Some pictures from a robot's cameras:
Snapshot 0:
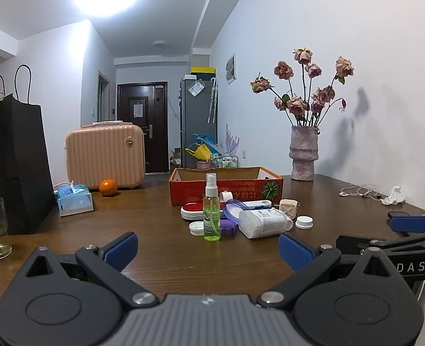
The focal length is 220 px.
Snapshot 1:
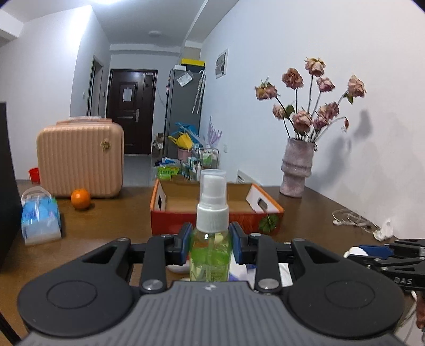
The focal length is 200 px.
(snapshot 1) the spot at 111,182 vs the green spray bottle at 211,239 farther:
The spot at 111,182.
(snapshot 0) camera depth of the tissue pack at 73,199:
51.2 centimetres.
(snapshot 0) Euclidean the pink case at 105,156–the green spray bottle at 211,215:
53.0 centimetres.
